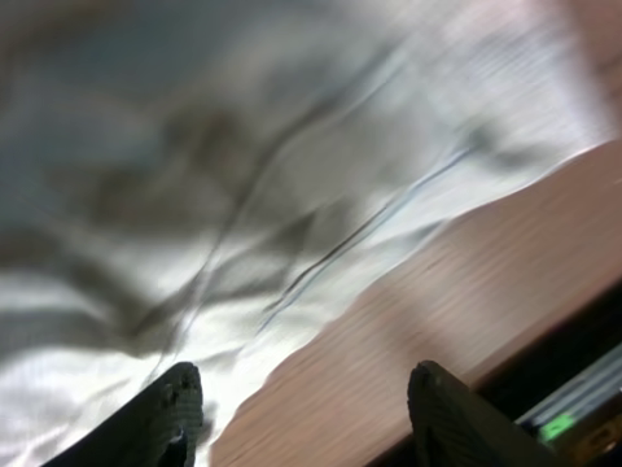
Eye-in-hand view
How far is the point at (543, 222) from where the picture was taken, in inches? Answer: I'd say 6 in.
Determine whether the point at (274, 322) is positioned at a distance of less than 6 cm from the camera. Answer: No
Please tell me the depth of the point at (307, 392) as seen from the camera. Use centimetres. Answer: About 14 cm from the camera.
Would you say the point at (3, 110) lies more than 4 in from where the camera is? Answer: No
